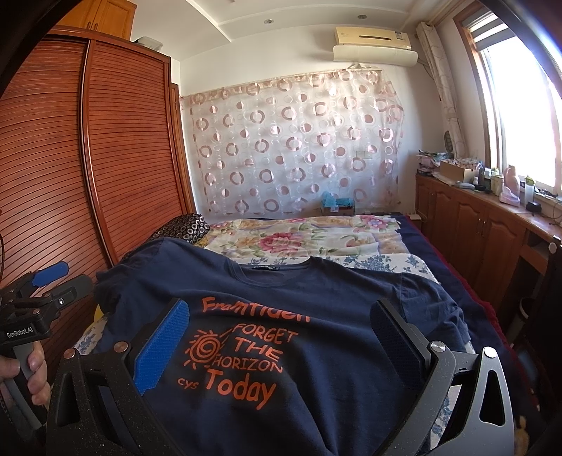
1. Quick check: how far is the bed located at (372, 261) from the wooden wardrobe located at (105, 158)?
approx. 1109 mm
2. Which is nearer to the camera, would you say: the bed located at (372, 261) or the wooden wardrobe located at (105, 158)?
the bed
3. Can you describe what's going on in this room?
A dark navy shirt with orange lettering is spread out over a bed with floral bedding, with black gripper arms with blue pads reaching in from the front. A tall reddish-brown slatted wardrobe stands on the left, and a wooden counter with cabinets and assorted items runs under a bright window on the right. A pale curtain with a ring pattern hangs on the far wall, and a hand is partly visible at the left edge.
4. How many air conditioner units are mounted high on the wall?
There is one air conditioner unit on the wall.
5. The spot at (332, 195) is how far from the camera?
approx. 2062 mm
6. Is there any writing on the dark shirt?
Yes, in orange letters.
